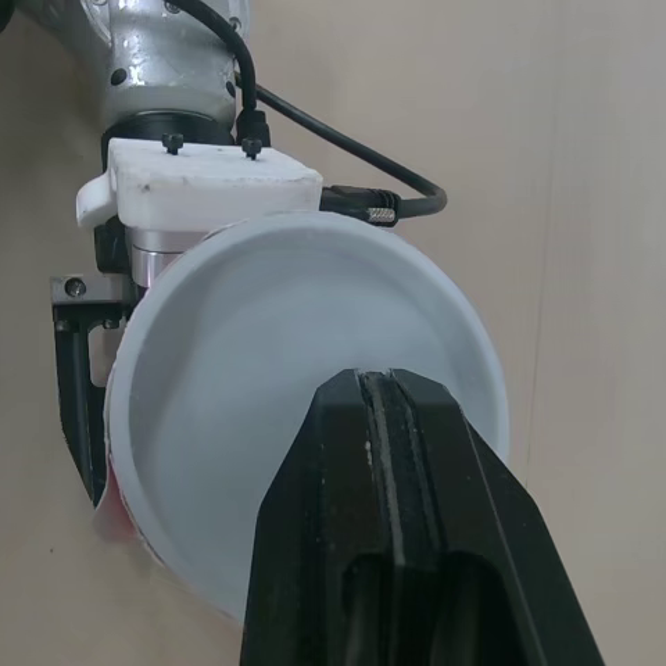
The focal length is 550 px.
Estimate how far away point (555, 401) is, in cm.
29.7
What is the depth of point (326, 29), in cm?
28.7
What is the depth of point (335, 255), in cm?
10.3
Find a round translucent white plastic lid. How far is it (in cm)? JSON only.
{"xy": [292, 299], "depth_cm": 10.4}
